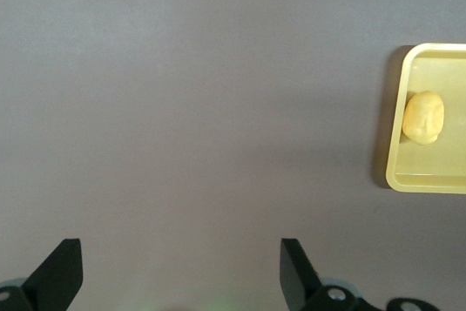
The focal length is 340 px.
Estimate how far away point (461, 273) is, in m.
0.653
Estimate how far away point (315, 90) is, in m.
0.595
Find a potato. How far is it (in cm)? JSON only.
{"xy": [425, 118], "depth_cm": 55.2}
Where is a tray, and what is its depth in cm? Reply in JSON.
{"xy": [431, 181], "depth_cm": 61.5}
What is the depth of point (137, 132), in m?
0.626
